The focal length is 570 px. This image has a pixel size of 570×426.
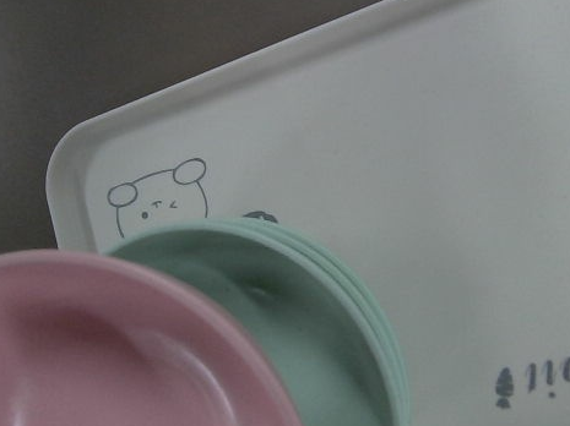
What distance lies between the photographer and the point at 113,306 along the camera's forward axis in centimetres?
19.9

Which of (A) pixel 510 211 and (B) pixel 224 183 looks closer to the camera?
(A) pixel 510 211

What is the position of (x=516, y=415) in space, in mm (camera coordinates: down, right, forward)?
(86, 98, 248)

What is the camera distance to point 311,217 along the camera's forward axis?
272 mm

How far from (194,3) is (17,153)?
0.453 ft

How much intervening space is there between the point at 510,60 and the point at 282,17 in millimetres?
108

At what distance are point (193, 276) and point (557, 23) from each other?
0.640ft

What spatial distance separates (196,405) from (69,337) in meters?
0.052

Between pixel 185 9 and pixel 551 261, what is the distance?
213 millimetres

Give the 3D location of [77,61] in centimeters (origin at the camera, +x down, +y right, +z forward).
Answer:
(-8.6, -11.7, 31.3)

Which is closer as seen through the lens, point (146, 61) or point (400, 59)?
point (400, 59)

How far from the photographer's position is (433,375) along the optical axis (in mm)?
258

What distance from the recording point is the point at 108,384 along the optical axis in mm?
206

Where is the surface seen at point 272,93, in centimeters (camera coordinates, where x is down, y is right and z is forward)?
(-5.9, -0.6, 27.7)

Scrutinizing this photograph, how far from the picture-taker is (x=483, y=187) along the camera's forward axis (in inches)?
9.84

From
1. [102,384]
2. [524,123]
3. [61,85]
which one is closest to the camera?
[102,384]

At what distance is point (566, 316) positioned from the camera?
24.2cm

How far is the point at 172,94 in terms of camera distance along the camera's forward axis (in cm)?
29.0

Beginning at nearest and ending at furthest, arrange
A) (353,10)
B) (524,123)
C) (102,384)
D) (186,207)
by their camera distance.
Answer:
(102,384)
(524,123)
(353,10)
(186,207)

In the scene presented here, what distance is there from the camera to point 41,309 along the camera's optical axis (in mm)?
197

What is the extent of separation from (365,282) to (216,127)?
0.106 metres

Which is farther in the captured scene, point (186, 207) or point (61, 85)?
point (61, 85)

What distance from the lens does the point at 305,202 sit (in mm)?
273
